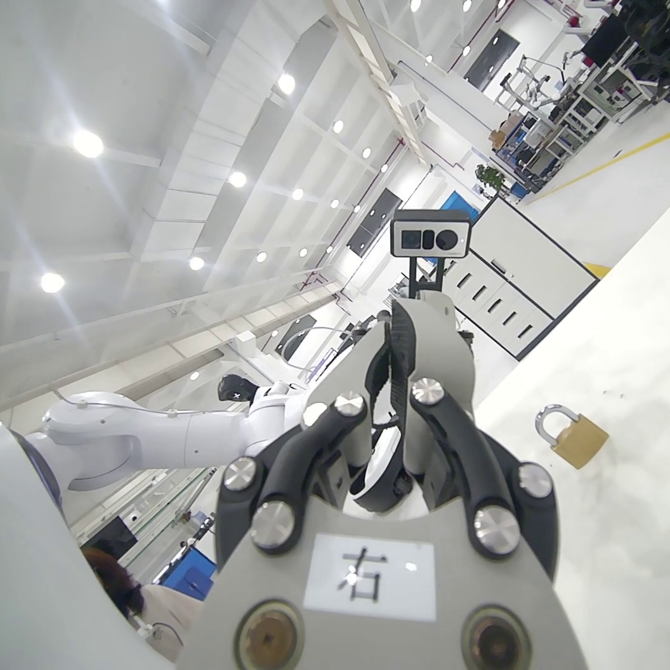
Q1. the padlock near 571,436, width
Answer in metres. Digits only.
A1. 0.044

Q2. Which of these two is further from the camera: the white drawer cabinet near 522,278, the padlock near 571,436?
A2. white drawer cabinet

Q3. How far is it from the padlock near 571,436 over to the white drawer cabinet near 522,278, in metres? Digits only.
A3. 1.906

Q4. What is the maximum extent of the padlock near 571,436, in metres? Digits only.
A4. 0.065

